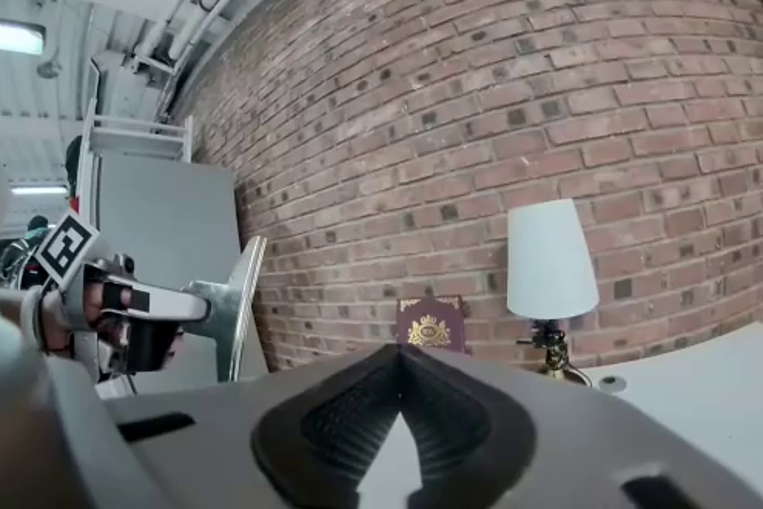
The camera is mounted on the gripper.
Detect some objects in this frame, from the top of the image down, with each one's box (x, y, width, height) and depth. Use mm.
- white table lamp: [507, 199, 93, 185], 309 mm
- maroon box: [396, 296, 71, 57], 504 mm

